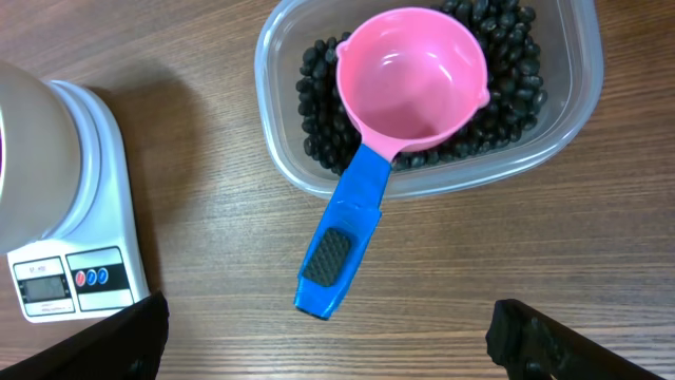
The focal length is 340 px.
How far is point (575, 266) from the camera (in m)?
0.208
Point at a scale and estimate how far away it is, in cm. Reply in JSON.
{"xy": [78, 276], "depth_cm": 30.6}
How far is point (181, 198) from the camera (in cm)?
29.5
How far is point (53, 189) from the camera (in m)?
0.250
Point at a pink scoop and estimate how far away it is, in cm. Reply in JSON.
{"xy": [411, 64], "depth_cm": 19.5}
